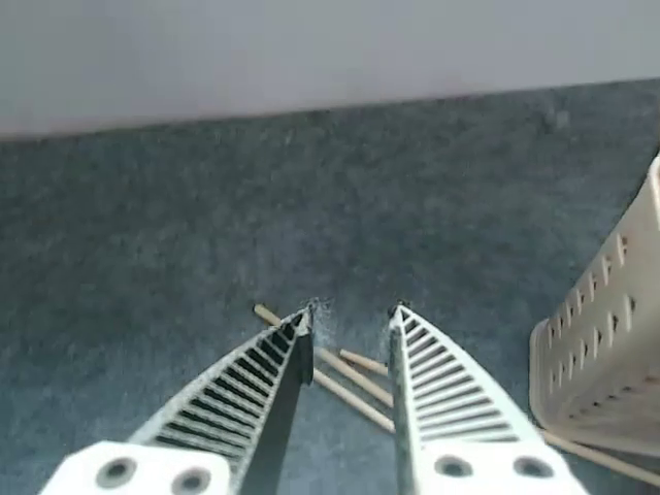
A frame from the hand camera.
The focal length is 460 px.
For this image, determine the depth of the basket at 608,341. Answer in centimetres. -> 18.7 cm.
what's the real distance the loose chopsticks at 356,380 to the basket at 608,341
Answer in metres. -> 0.143 m
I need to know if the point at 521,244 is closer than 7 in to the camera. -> No
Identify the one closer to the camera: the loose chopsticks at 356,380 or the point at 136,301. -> The loose chopsticks at 356,380 is closer.
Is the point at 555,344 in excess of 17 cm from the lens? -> Yes
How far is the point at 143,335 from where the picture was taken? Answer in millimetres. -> Roughly 320 mm.
